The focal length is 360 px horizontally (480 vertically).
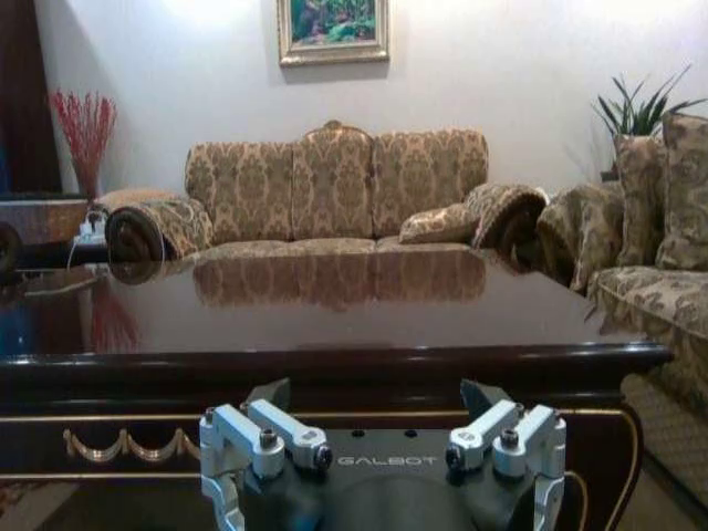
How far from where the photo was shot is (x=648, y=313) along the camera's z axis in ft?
3.549

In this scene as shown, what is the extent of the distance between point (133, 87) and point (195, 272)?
2.101 metres

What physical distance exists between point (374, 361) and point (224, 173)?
6.999 ft

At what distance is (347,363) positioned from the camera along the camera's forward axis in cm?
63.3

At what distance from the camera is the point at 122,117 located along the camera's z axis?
2747 millimetres

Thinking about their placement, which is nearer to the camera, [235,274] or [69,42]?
[235,274]

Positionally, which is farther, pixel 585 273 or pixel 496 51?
pixel 496 51

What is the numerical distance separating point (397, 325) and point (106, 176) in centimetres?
298.5

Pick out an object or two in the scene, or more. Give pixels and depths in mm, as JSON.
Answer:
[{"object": "sofa", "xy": [332, 188], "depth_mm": 2405}, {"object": "glossy table", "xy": [332, 315], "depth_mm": 811}]

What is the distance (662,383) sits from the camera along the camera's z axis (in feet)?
3.471

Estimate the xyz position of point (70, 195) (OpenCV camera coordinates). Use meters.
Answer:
(-1.798, -0.348, 2.233)

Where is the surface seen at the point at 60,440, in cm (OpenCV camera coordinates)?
(-59.5, 25.8, 71.3)

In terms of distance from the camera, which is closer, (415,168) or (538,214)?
(538,214)

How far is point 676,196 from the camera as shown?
1.233 m

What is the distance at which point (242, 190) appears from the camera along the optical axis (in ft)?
7.990

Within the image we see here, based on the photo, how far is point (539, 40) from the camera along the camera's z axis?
2.526 metres

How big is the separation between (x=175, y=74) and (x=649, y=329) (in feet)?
9.960

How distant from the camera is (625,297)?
1.183m
